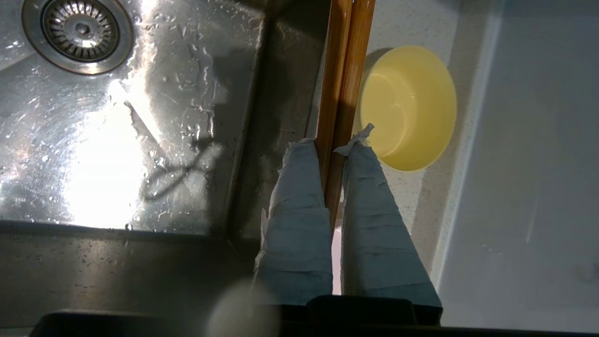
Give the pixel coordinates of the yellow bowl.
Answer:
(412, 108)

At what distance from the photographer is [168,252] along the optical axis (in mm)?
423

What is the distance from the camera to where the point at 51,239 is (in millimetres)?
379

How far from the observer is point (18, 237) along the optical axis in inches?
14.48

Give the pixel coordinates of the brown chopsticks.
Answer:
[344,70]

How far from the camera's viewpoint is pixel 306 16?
0.369 meters

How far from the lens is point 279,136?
1.267 feet
